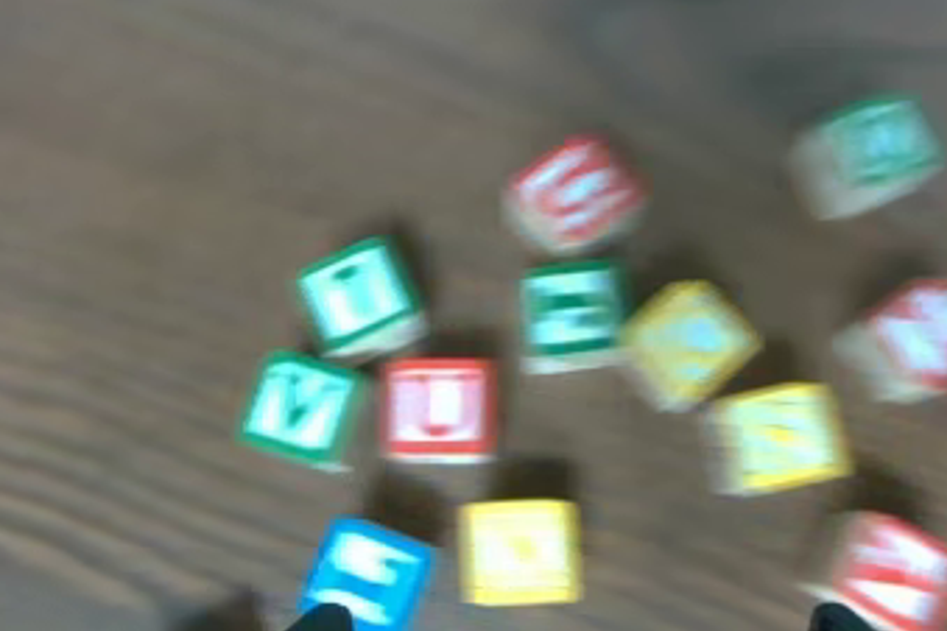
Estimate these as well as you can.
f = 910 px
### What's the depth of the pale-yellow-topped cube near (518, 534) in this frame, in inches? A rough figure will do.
around 11 in

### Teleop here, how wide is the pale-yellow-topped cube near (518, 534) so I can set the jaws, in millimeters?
around 35 mm

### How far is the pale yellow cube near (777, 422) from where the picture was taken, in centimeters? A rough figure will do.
around 29 cm

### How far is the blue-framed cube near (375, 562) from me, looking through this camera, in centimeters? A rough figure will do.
around 27 cm

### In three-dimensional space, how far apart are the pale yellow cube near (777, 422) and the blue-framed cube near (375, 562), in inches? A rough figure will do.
around 5 in

